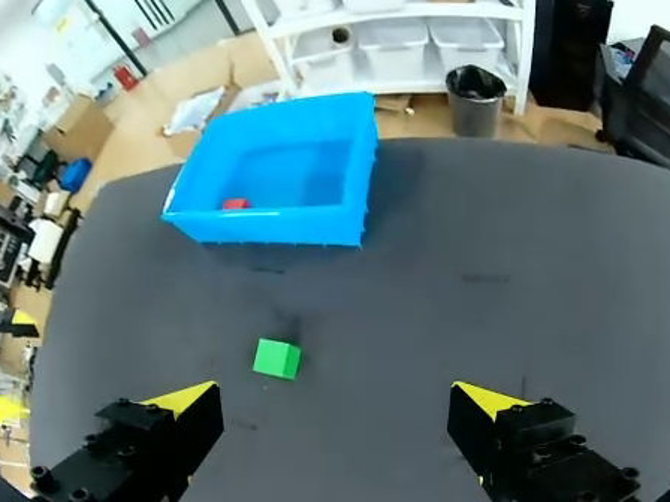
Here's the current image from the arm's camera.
Is the green cube nearer the camera than the blue box, or is it the reverse?
Options: the green cube | the blue box
Answer:
the green cube
gripper aperture needed for the green cube?
Options: 0.9 centimeters | 1.9 centimeters | 4.1 centimeters | 9.0 centimeters
Answer:
4.1 centimeters
